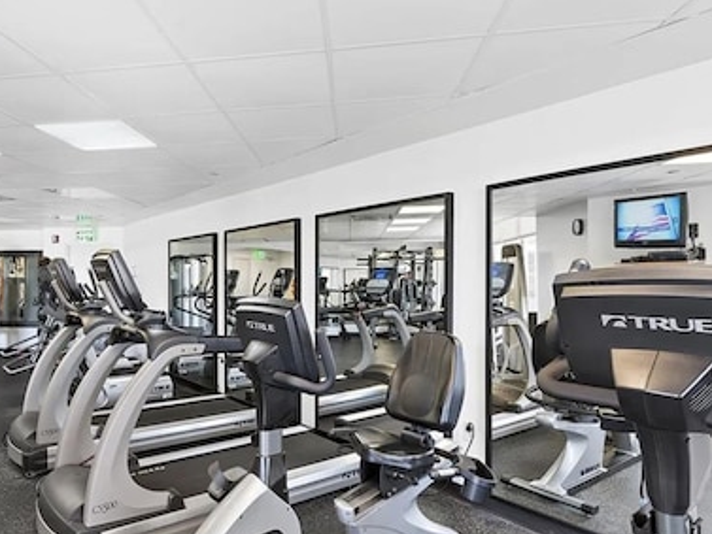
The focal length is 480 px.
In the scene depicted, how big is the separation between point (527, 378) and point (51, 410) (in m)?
3.44

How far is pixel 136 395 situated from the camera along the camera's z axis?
2.33 metres

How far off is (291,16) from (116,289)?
1.85 m

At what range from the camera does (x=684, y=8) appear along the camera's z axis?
2.11 meters

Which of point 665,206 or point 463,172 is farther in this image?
point 463,172

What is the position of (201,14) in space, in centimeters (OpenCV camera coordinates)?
(-63, -100, 190)

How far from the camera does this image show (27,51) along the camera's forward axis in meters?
2.06

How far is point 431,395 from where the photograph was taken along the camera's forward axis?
7.70 ft

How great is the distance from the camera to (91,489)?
2211mm

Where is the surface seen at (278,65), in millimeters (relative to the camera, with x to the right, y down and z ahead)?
(-402, -986, 2393)

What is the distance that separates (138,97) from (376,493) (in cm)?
248

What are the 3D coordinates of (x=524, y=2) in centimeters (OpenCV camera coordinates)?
(60, -98, 199)

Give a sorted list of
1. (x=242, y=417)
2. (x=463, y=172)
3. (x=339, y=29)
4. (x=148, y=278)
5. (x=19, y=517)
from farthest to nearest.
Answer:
(x=148, y=278) > (x=242, y=417) > (x=463, y=172) > (x=19, y=517) > (x=339, y=29)

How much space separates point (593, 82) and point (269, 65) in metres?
1.66

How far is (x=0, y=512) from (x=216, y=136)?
2.87m

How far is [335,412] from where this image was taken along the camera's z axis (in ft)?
15.3

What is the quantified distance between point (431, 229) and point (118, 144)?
8.18 feet

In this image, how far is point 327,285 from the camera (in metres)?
4.51

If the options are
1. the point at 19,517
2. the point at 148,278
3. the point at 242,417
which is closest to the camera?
the point at 19,517

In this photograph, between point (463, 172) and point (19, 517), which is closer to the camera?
point (19, 517)

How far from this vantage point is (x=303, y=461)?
356 centimetres

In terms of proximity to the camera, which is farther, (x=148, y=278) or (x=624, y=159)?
(x=148, y=278)

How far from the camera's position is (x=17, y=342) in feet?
26.8
